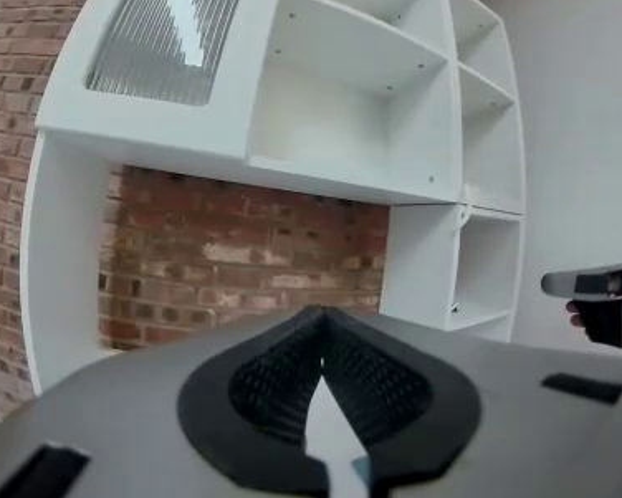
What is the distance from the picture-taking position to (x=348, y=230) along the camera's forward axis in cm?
71.9

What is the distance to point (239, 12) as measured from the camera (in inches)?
9.92

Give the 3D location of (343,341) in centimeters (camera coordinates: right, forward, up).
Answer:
(1.2, 10.0, -3.7)

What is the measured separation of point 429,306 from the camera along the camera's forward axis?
0.521 meters

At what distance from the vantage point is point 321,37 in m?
0.395

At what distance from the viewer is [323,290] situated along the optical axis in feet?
2.377

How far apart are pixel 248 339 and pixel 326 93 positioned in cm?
65.8

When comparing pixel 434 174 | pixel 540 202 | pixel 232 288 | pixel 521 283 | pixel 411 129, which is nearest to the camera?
pixel 434 174

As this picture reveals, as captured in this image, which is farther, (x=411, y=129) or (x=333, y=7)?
(x=411, y=129)

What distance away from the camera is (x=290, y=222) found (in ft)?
2.178

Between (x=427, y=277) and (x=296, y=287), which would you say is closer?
(x=427, y=277)

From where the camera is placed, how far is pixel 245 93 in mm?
280

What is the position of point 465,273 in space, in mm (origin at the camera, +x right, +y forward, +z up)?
(474, 717, -95)

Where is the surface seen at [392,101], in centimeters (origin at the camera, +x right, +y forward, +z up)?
(23.6, 60.4, 41.0)

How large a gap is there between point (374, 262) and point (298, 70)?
0.594 metres

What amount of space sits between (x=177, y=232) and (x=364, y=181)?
46.6 cm

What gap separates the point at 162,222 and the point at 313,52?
1.794ft

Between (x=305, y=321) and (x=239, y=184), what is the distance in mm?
568

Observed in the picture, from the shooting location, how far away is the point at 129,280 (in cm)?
56.7

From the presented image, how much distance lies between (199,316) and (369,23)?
2.531 ft

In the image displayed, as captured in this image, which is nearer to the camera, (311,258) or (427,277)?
(427,277)

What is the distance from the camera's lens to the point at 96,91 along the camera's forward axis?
0.223 metres

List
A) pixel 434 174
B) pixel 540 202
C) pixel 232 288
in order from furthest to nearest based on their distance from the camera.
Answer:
pixel 540 202 > pixel 232 288 > pixel 434 174
